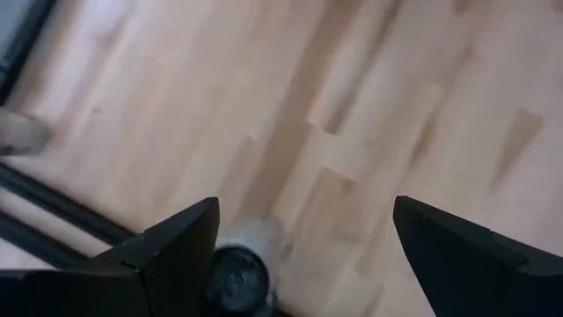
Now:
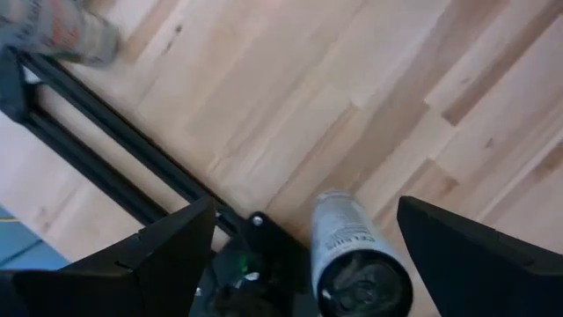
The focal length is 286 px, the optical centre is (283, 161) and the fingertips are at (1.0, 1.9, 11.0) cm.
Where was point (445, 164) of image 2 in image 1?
[337, 168]
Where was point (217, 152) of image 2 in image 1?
[145, 203]
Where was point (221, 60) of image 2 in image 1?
[136, 124]
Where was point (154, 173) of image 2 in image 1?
[91, 235]
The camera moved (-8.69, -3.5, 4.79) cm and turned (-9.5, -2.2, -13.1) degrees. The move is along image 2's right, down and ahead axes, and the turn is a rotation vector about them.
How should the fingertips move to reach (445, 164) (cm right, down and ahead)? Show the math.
Same point in image 1: (337, 168)
Lens distortion: small
Corrected for the turn = (337, 168) rotated by (9.5, 2.2, 13.1) degrees = (351, 134)
Shift in x = 351 - 445 = -94 px
Pixels from centre = 351 - 283 = 68 px
Depth = (focal length × move right - pixels from centre × move ahead) / shift = (286 × (-8.69) - 68 × 4.79) / (-94) = (-2485.34 - 325.72) / (-94) = -2811.06 / (-94) = 29.9 cm
Right of the camera ≈ 17.1 cm
Down from the camera ≈ 0.3 cm
Offset = (right, down, depth) - fingertips = (17.1, 0.3, 29.9) - (1.0, 1.9, 11.0) = (16.1, -1.6, 18.9) cm
Between the fingers? no
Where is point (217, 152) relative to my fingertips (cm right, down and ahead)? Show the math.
Same point in image 1: (145, 203)
Lens distortion: small
Corrected for the turn = (145, 203) rotated by (9.5, 2.2, 13.1) degrees = (158, 125)
Shift in x = 158 - 217 = -59 px
Pixels from centre = 158 - 283 = -125 px
Depth = (focal length × move right - pixels from centre × move ahead) / shift = (286 × (-8.69) - (-125) × 4.79) / (-59) = (-2485.34 - (-598.75)) / (-59) = -1886.59 / (-59) = 32.0 cm
Right of the camera = (x - centre x) × depth / focal length = (217 - 283) × 32.0 / 286 = -7.4 cm
Down from the camera = (y - centre y) × depth / focal length = (152 - 161) × 32.0 / 286 = -1.0 cm
Offset = (right, down, depth) - fingertips = (-7.4, -1.0, 32.0) - (1.0, 1.9, 11.0) = (-8.4, -2.9, 21.0) cm
Between the fingers? no
